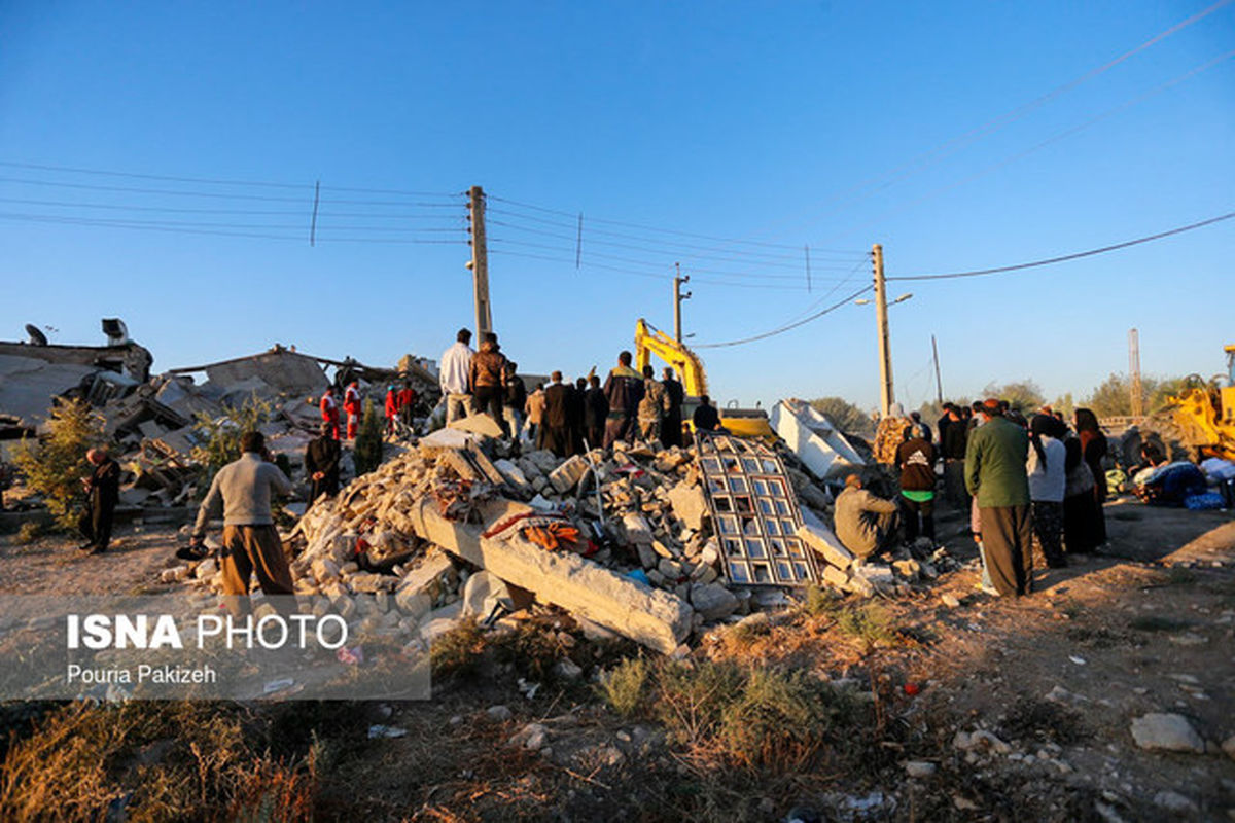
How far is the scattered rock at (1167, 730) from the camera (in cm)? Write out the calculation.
Endpoints: (1130, 731), (1201, 736)
Actual size ≈ 35.2 cm
Size in pixels = √((1201 - 1130)² + (736 - 731)²) = 71 px
Focal length ≈ 620 px
Depth = focal length · actual size / size in pixels = 620 · 35.2 / 71 = 307.4 cm
